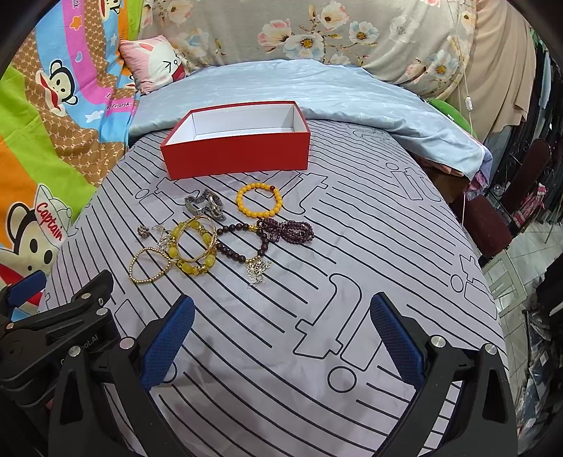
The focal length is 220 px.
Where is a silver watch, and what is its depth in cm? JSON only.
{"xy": [206, 206], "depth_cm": 27.1}
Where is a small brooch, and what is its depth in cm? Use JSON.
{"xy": [142, 230], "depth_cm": 24.4}
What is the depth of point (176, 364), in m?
0.156
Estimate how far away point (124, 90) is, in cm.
52.2
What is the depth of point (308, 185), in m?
0.309
